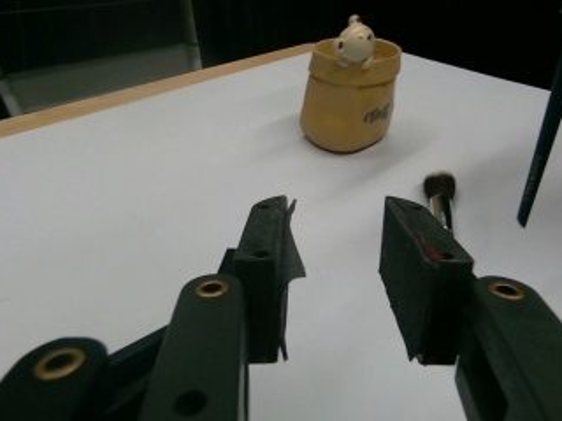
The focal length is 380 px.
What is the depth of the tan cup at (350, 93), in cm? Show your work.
Physical size ≈ 7.4 cm
Edge pixels: (305, 86), (392, 101)
Size in the image = √((392 - 305)² + (101 - 86)²) = 88 px
Depth = focal length · physical size / size in the image = 380 · 7.4 / 88 = 32.0 cm
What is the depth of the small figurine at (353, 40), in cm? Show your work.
Physical size ≈ 2.7 cm
Edge pixels: (338, 38), (374, 44)
Size in the image = √((374 - 338)² + (44 - 38)²) = 36 px
Depth = focal length · physical size / size in the image = 380 · 2.7 / 36 = 28.5 cm
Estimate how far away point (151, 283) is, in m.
0.22
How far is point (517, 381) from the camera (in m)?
0.05
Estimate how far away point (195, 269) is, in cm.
22.5
